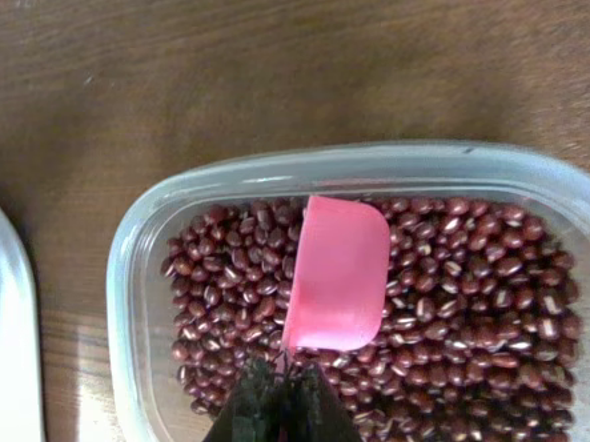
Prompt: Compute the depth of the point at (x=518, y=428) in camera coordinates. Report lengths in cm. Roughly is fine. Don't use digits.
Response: fourteen centimetres

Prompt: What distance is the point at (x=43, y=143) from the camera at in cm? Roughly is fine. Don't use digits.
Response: twenty-six centimetres

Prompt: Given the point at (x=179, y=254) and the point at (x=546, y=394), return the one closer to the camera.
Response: the point at (x=546, y=394)

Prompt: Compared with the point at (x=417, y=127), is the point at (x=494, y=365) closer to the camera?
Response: yes

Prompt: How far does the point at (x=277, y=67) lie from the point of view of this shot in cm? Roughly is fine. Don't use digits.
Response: twenty centimetres

